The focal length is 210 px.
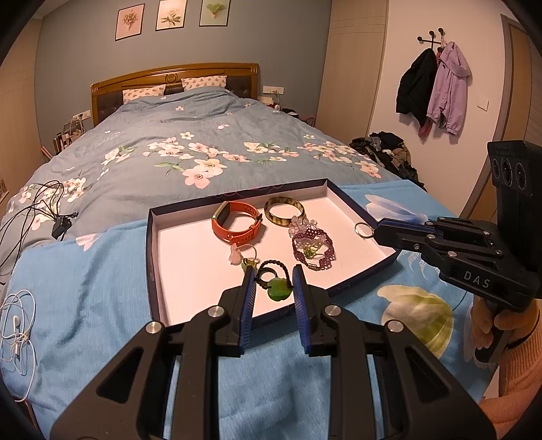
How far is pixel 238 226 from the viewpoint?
0.287 metres

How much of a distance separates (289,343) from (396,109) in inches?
72.92

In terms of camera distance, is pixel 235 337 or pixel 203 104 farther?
pixel 203 104

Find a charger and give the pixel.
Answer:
[61, 226]

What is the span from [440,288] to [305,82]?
8.530 feet

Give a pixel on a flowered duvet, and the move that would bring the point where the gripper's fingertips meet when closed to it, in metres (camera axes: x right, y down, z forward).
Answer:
(203, 152), offset (-0.223, -0.247, 0.492)

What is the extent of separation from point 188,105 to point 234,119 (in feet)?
2.039

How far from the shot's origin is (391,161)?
1373 millimetres

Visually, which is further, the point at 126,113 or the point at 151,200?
the point at 126,113

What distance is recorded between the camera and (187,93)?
1.502m

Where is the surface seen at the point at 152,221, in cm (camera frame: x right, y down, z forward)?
(-16.2, 0.3, 24.9)

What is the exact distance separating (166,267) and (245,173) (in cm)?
38.3

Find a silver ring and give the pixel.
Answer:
(362, 229)

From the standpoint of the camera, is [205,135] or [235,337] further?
[205,135]

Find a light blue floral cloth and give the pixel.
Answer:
(102, 305)

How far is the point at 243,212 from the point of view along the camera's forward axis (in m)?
0.312

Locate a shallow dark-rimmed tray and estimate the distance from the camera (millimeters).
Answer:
(154, 264), 203 millimeters

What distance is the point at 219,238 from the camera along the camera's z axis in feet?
0.870

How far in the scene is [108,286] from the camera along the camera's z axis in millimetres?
177

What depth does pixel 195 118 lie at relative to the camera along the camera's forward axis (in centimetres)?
113.6

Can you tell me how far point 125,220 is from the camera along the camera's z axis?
0.360 meters

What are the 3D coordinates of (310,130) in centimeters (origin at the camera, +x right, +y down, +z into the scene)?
(20.9, -49.2, 108.3)

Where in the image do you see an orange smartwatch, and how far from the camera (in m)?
(235, 223), 0.291 m
